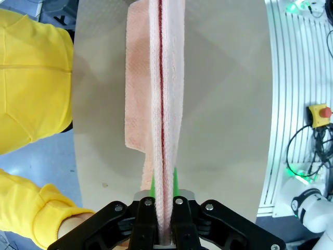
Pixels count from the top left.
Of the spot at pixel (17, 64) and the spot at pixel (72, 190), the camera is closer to the spot at pixel (17, 64).
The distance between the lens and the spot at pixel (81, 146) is 22 inches.
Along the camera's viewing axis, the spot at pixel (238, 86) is 19 inches out.
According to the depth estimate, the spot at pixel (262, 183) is 20 inches from the camera.
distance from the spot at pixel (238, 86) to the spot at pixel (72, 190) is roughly 69 inches
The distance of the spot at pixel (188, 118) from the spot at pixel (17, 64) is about 18 inches.
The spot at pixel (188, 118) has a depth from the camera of 20 inches.
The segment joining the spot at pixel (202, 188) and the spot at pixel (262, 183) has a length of 7 inches.
